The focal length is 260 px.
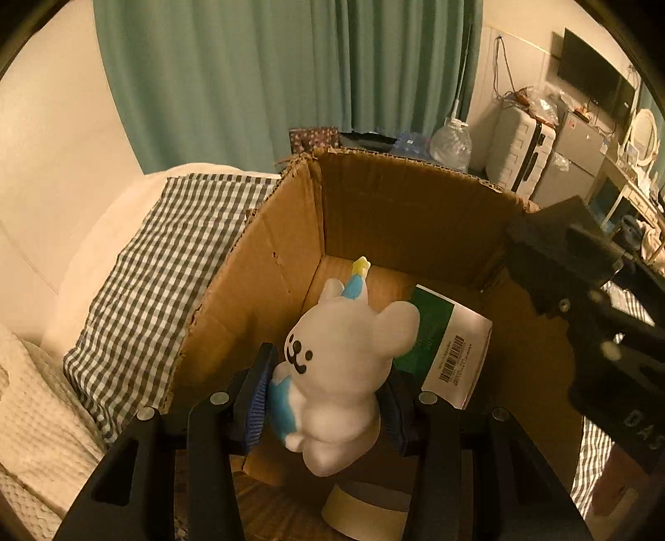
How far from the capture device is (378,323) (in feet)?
0.259

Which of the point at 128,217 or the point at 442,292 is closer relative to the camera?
the point at 442,292

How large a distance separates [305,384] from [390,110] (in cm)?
199.3

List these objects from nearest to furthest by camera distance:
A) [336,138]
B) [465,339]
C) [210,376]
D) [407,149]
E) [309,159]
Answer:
[210,376]
[465,339]
[309,159]
[407,149]
[336,138]

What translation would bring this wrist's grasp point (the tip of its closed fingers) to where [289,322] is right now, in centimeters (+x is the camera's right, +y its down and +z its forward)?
(-3.1, 0.1, 11.3)

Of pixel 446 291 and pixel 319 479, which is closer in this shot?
pixel 319 479

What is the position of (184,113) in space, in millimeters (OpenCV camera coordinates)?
(-394, -495, 538)

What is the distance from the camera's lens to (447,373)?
0.156 meters

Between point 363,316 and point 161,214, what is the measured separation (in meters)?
0.432

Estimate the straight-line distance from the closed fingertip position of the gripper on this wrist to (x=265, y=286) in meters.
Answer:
0.072

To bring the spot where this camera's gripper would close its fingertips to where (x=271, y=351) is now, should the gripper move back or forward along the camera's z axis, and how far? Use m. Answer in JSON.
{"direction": "back", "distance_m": 0.029}

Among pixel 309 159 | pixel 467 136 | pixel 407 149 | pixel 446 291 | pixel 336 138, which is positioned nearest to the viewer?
pixel 309 159

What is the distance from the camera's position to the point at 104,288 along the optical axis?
301 mm

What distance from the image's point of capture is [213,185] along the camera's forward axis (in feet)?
1.228

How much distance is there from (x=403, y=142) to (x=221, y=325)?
5.027 ft

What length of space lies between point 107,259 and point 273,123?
1002 millimetres

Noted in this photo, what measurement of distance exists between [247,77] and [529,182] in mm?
1582

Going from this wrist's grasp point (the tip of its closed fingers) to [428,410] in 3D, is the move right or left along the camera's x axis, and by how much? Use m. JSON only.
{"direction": "right", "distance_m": 0.033}

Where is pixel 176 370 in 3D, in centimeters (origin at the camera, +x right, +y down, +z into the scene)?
(-6.9, 4.0, 10.3)

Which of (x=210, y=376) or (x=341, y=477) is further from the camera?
(x=341, y=477)

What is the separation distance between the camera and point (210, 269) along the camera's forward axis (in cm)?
31.3

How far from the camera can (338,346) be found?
3.05 inches

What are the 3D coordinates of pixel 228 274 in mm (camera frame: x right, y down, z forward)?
(-51, -6, 133)

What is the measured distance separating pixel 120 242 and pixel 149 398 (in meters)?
0.282

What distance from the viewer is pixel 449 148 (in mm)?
1082

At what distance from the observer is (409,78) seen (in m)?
1.240

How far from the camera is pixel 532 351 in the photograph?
0.486 ft
